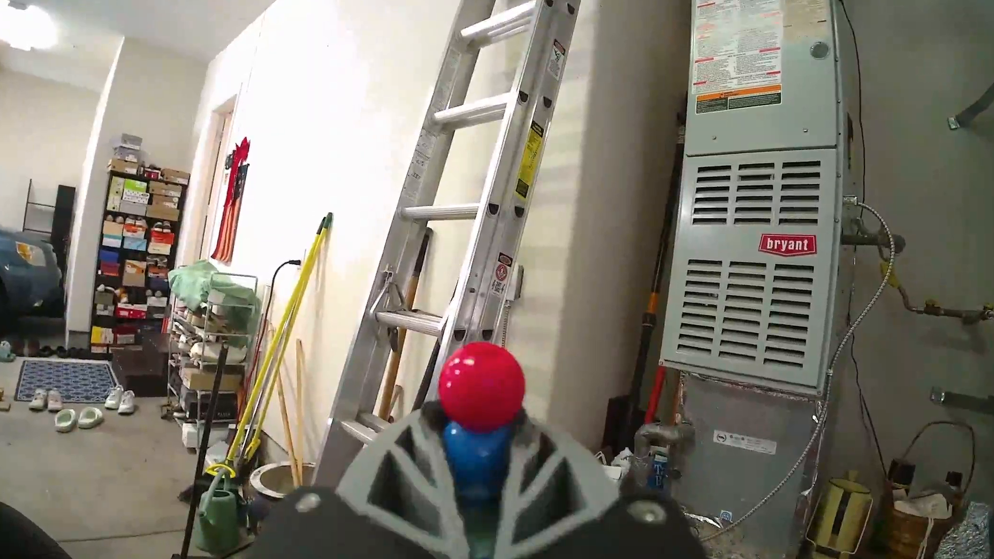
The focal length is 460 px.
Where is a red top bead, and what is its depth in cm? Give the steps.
Position in the image: (479, 378)
Edge pixels: (458, 423), (507, 350)
Size in the image = sqrt((507 - 458)**2 + (423 - 350)**2) = 88 px
True size ~ 2.0 cm
Depth = focal length * true size / size in the image = 460 * 2.0 / 88 = 10.5 cm
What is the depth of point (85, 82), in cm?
494.5
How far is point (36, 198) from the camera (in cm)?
469.6
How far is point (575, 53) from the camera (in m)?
1.315
